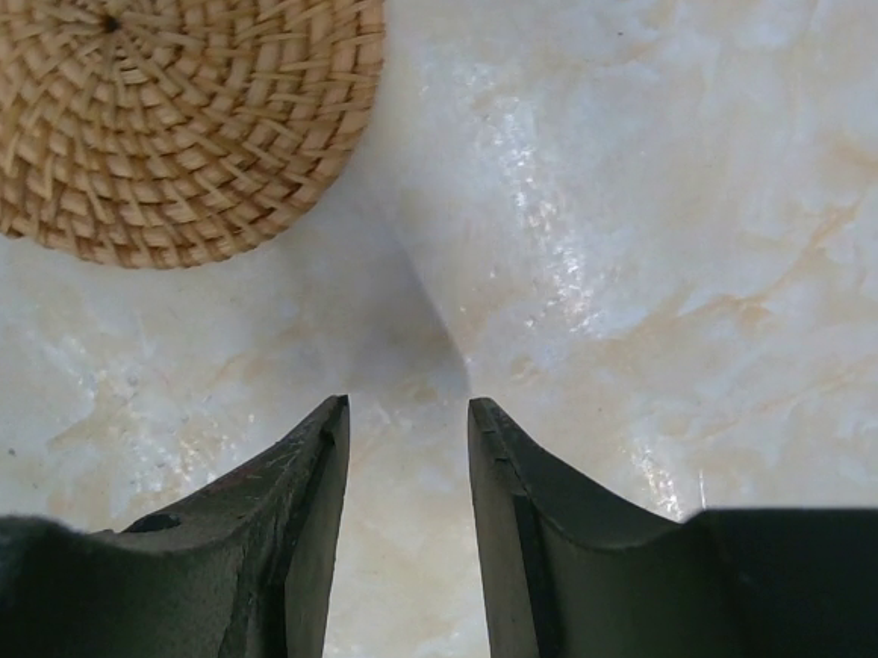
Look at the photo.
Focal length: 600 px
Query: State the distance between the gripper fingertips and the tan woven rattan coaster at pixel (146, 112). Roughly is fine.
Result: 9 cm.
